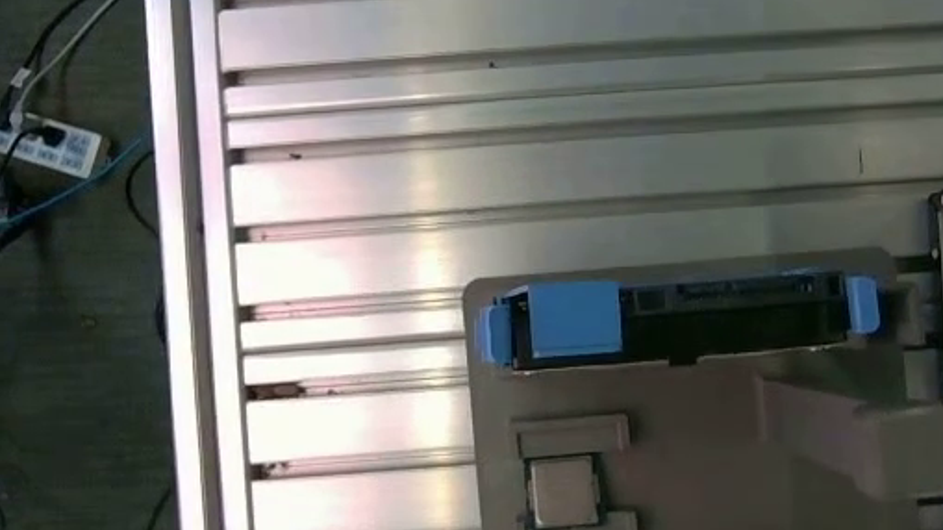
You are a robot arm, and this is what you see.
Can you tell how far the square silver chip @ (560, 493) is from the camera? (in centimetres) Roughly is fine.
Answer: approx. 35 centimetres
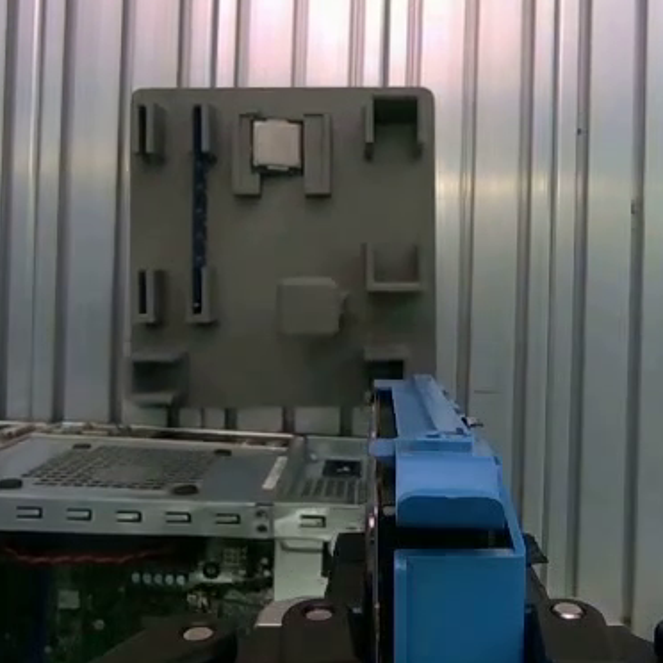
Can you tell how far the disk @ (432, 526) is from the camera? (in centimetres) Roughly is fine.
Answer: approx. 12 centimetres
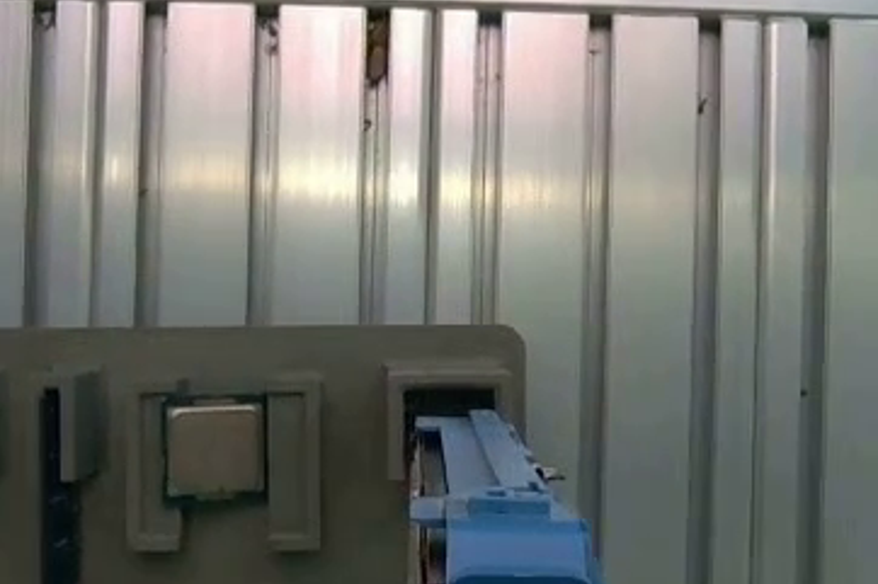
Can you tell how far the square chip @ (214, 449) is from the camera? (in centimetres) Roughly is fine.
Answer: approx. 33 centimetres
